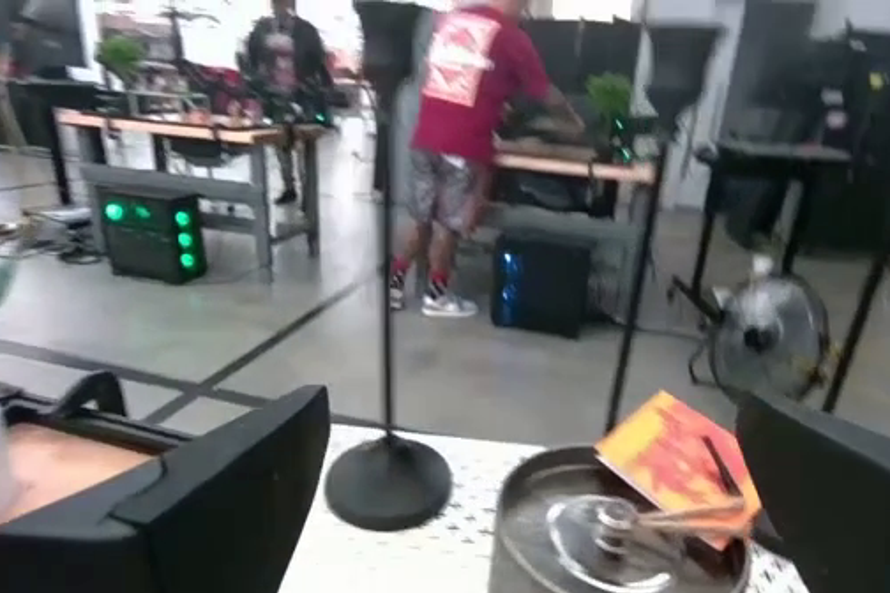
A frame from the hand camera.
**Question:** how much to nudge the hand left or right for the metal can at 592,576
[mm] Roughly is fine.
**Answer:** Right by 18 mm

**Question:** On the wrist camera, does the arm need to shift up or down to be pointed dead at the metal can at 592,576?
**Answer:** Down

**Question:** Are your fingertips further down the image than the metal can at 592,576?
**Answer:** No

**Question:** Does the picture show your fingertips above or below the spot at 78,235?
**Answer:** Below

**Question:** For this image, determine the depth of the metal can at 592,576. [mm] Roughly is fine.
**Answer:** About 155 mm

